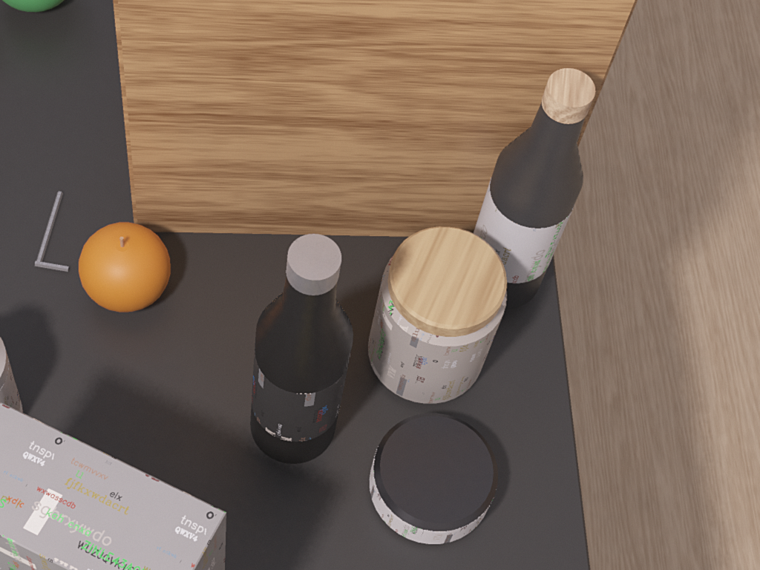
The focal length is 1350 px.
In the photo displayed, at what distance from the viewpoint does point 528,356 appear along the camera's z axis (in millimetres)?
995

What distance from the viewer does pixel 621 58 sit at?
2.007 metres

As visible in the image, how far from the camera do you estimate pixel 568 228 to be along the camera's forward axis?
1.846 meters

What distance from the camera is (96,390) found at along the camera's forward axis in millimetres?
945

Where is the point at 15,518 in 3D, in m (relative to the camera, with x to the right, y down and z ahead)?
(-0.186, 0.119, 0.686)

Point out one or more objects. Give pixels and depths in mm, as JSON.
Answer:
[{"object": "bottle", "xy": [301, 356], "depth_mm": 803}, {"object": "jar", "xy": [436, 314], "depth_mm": 871}]

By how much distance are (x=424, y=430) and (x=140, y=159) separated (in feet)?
0.886

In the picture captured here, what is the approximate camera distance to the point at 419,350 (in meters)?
0.895

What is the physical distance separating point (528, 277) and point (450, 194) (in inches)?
3.28

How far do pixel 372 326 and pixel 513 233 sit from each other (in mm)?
121

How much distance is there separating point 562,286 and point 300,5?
1054 mm

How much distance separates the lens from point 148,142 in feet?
2.996

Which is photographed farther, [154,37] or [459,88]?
[459,88]

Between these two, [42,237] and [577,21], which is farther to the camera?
[42,237]

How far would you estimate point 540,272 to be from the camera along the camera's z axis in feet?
3.212

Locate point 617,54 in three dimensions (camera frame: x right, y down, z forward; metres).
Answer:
(0.355, -0.344, 2.010)

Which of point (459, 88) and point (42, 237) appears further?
point (42, 237)

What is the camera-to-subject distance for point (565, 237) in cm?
183.9
